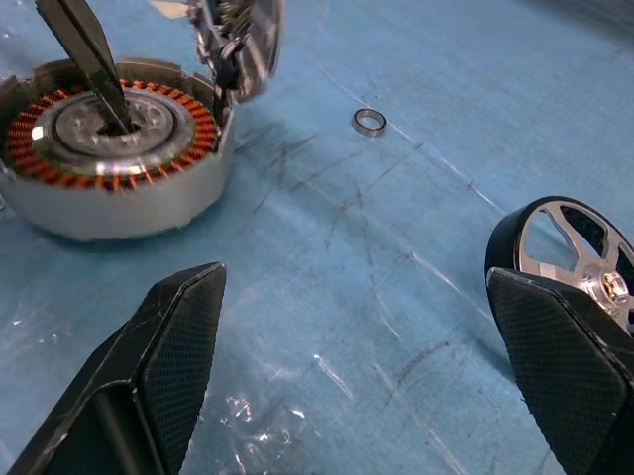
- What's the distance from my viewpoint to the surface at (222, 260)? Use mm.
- ~161 millimeters.
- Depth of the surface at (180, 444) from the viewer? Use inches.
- ~2.9 inches.
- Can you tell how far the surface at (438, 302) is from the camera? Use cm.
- ~16.5 centimeters.
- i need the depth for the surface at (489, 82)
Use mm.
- ~280 millimeters.
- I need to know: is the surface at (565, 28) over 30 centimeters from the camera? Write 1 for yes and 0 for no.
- 1
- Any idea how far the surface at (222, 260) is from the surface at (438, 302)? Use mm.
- ~92 millimeters.
